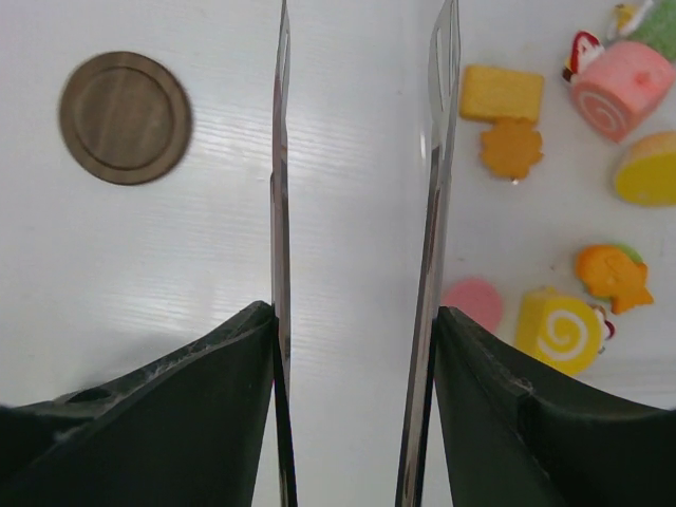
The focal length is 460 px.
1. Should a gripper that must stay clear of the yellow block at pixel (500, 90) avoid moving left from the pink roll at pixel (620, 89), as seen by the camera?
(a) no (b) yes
b
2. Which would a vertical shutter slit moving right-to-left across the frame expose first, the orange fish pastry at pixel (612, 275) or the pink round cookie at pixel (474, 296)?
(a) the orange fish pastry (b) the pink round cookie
a
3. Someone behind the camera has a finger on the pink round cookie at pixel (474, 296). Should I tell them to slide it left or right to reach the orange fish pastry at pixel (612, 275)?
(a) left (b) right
b
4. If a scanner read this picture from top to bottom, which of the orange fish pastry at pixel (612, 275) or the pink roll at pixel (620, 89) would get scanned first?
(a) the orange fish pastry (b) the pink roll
b
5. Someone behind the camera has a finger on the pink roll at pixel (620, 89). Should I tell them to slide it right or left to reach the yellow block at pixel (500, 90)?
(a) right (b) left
b
